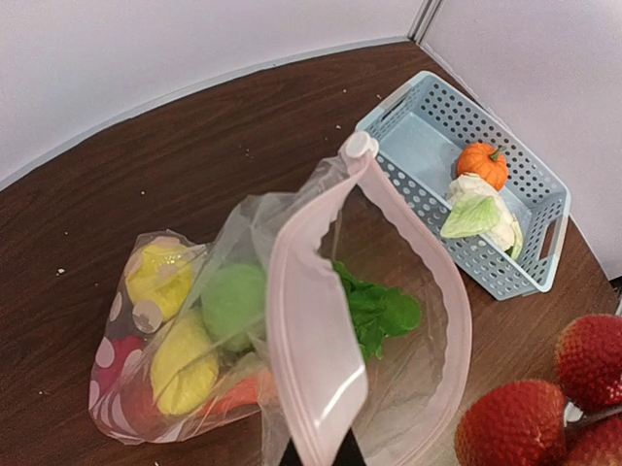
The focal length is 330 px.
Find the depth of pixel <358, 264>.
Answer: ~0.371 m
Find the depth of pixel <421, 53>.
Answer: ~0.594 m
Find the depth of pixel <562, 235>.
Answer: ~0.350 m
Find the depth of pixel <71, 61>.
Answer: ~0.284 m
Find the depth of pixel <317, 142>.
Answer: ~0.432 m
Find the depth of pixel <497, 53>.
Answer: ~0.510 m
